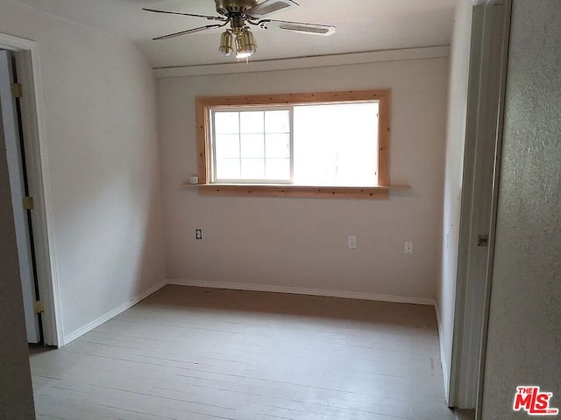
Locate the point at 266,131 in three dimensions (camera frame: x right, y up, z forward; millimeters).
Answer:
(-142, 772, 3967)

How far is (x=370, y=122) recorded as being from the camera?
3.71m

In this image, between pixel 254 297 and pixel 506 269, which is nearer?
pixel 506 269

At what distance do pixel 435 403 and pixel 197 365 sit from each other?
1.49 metres

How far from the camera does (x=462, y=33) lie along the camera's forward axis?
2.30 m

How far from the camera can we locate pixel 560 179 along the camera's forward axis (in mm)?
759

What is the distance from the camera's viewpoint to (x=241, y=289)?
4164 millimetres

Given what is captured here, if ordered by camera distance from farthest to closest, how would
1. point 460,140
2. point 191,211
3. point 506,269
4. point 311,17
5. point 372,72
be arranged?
point 191,211, point 372,72, point 311,17, point 460,140, point 506,269

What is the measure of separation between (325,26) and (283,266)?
2.37 meters

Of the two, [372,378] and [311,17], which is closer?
[372,378]

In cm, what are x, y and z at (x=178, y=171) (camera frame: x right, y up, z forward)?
(-106, 40, 418)

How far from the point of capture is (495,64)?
6.01 feet

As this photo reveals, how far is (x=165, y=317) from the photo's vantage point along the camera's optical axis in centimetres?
351

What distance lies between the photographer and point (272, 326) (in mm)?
3283

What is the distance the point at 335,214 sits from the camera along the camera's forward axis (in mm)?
3828

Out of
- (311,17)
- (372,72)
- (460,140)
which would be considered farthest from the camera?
(372,72)

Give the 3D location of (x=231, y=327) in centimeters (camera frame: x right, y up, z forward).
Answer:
(-40, -96, 328)

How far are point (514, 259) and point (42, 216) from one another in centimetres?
292

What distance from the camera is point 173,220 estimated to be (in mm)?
4281

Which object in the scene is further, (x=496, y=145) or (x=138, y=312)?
(x=138, y=312)

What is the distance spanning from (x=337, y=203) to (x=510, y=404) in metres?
2.84

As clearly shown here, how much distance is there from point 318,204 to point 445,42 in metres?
1.74

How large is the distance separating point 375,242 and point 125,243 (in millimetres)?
2311
